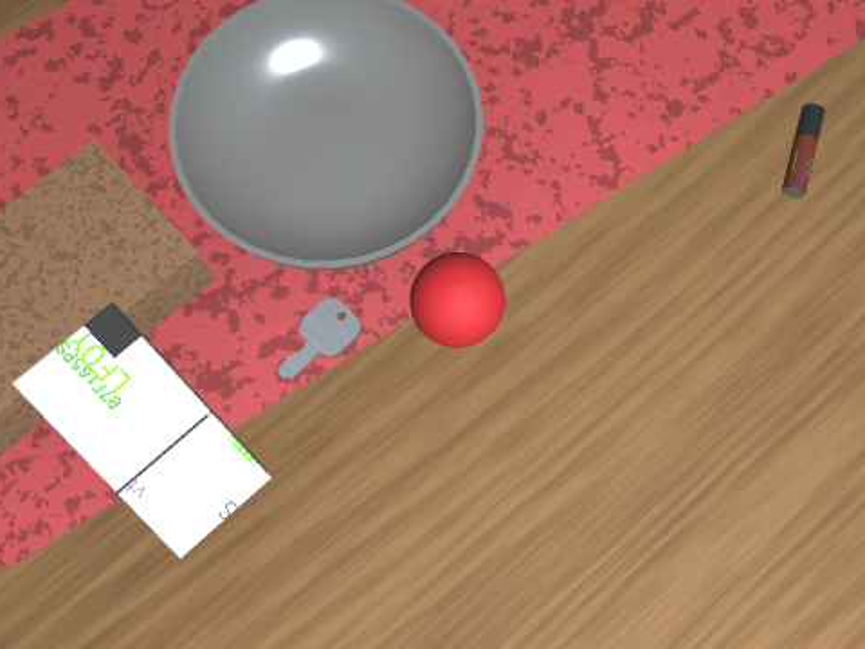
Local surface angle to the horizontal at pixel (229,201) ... 43 degrees
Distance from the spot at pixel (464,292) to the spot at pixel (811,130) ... 18.3 cm
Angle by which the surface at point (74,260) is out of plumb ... 90 degrees
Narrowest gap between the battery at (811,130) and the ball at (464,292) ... 13.8 cm
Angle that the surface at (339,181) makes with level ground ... 0 degrees
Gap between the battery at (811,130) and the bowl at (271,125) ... 13.9 cm
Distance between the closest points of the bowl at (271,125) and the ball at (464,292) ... 1.0 cm
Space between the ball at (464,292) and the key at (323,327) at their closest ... 2.5 cm
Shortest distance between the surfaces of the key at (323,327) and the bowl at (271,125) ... 1.7 cm
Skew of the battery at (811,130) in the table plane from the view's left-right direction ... 72 degrees
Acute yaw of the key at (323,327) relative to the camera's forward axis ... 48 degrees
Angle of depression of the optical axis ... 74 degrees
